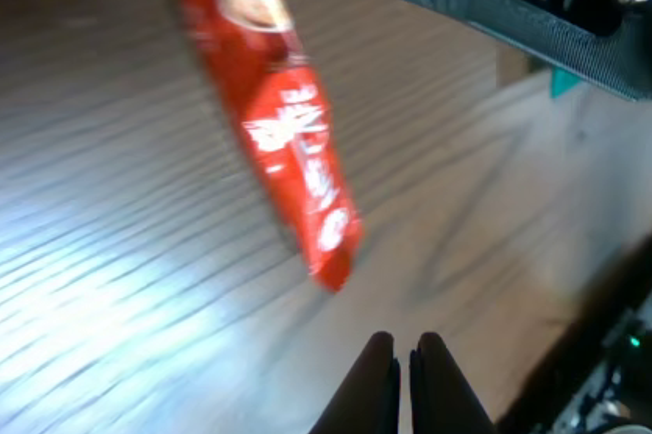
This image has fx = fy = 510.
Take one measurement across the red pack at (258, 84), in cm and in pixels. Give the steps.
Physical size ≈ 3.0 cm
Endpoints: (221, 100), (307, 63)
Apparent size = √((307 − 221)² + (100 − 63)²) = 94 px
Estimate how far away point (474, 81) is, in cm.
23.2
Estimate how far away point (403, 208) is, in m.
0.221
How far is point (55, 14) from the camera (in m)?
0.118
